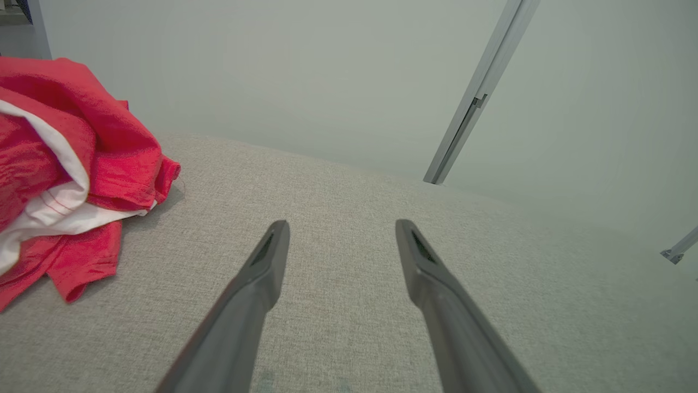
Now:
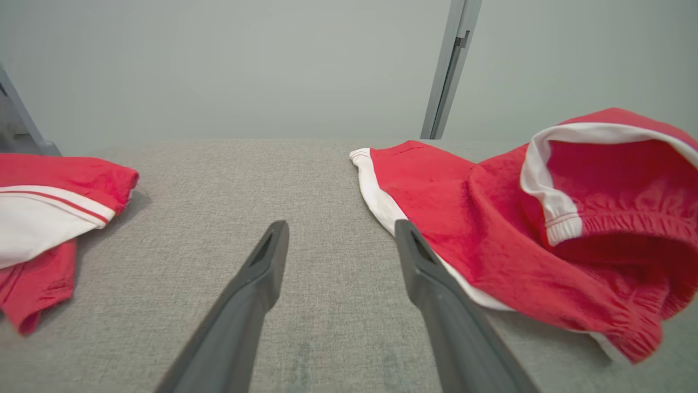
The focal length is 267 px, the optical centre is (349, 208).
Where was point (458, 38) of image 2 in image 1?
[475, 98]
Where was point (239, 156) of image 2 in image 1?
[270, 167]
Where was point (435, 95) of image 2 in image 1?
[445, 143]
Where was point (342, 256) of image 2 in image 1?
[362, 282]
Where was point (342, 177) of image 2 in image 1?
[363, 207]
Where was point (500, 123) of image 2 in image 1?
[497, 180]
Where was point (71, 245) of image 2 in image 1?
[118, 225]
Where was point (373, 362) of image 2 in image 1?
[385, 380]
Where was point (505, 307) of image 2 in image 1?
hidden
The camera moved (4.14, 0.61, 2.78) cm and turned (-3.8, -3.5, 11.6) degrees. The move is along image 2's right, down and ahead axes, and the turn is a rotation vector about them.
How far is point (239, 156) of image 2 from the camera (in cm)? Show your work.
Same point in image 1: (270, 167)
Lens distortion: small
Without the rotation = (270, 167) rotated by (3.8, 3.5, -11.6) degrees = (278, 165)
Disparity in x = 278 - 239 = 39 px
Pixels from centre = 278 - 349 = -71 px
Depth = (focal length × move right - pixels from centre × move ahead) / disparity = (267 × 4.14 - (-71) × 2.78) / 39 = (1105.38 - (-197.38)) / 39 = 1302.76 / 39 = 33.4 cm
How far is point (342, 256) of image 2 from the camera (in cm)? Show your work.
Same point in image 1: (362, 282)
Lens distortion: small
Without the rotation = (362, 282) rotated by (3.8, 3.5, -11.6) degrees = (391, 258)
Disparity in x = 391 - 342 = 49 px
Pixels from centre = 391 - 349 = 42 px
Depth = (focal length × move right - pixels from centre × move ahead) / disparity = (267 × 4.14 - 42 × 2.78) / 49 = (1105.38 - 116.76) / 49 = 988.62 / 49 = 20.2 cm
